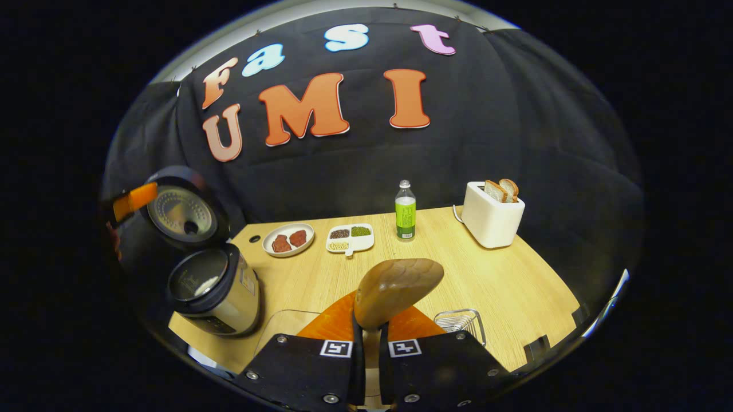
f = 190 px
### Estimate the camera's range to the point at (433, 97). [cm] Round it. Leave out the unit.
58

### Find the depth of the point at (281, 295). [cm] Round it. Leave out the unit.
39

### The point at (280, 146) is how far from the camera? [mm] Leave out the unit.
644

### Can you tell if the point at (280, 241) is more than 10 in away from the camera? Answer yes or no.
Yes

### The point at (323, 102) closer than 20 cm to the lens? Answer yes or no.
No

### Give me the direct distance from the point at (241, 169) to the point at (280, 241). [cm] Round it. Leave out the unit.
41

